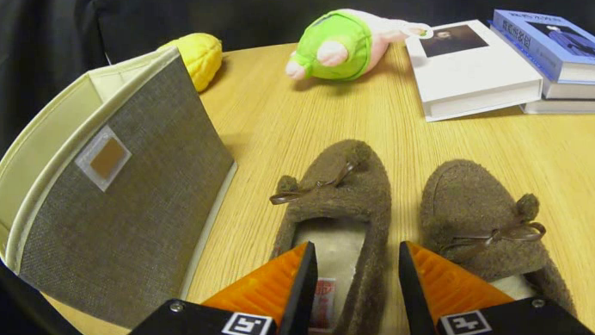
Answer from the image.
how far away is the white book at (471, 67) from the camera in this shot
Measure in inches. 12.0in
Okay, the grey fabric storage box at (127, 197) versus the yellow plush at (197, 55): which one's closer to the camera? the grey fabric storage box
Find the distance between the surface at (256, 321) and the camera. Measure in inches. 3.1in
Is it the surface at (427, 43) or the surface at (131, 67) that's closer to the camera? the surface at (131, 67)
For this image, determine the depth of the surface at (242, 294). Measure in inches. 4.1in
